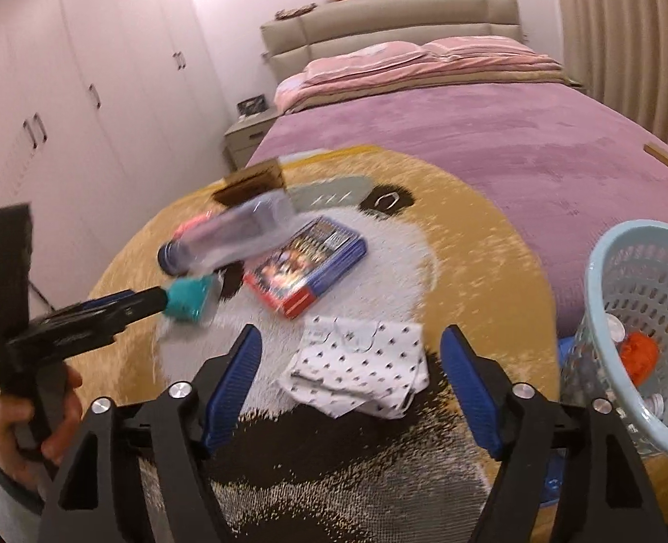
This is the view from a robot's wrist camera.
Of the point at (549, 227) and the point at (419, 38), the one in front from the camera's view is the point at (549, 227).
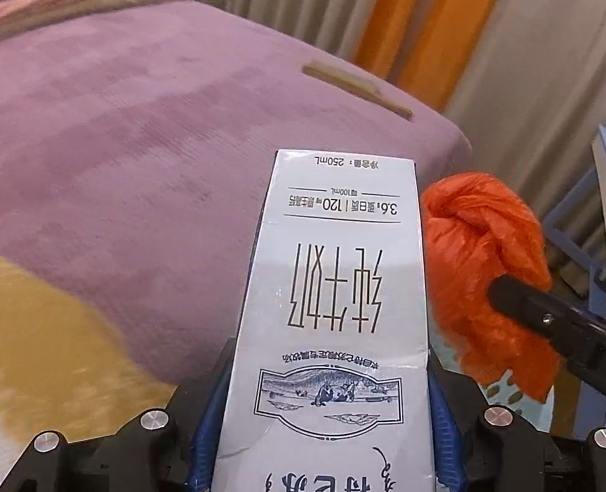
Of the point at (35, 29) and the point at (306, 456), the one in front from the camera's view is the point at (306, 456).
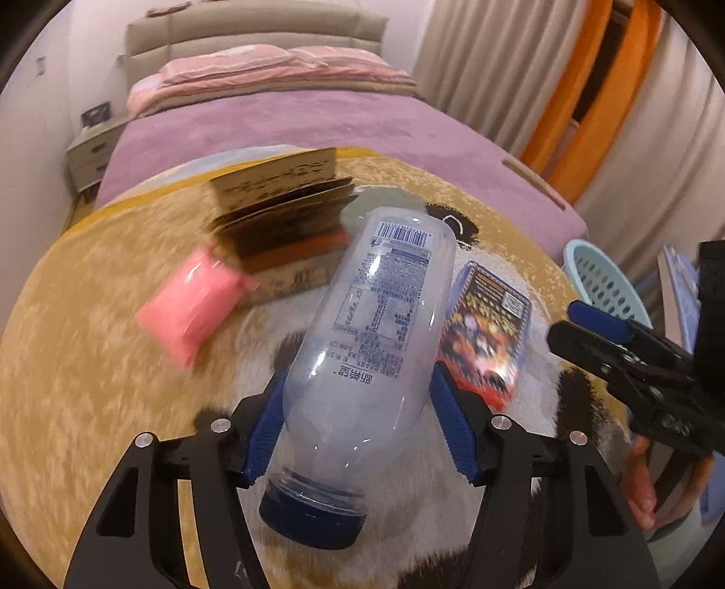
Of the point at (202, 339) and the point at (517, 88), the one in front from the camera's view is the point at (202, 339).
